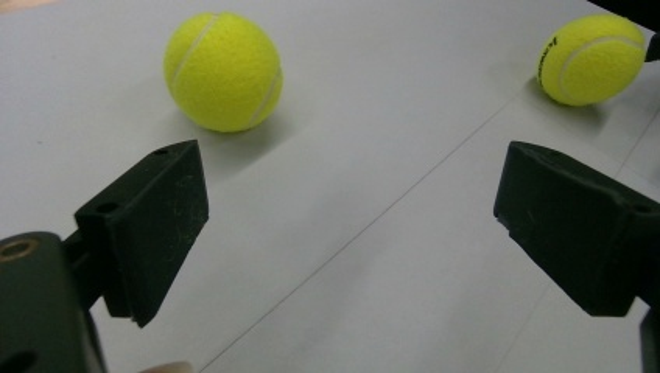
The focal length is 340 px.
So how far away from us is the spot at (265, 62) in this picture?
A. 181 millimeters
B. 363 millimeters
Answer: A. 181 millimeters
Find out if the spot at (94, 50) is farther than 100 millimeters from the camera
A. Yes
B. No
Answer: A. Yes
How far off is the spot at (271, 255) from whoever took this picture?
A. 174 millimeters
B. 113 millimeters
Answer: A. 174 millimeters
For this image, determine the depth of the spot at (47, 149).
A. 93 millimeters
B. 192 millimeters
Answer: B. 192 millimeters
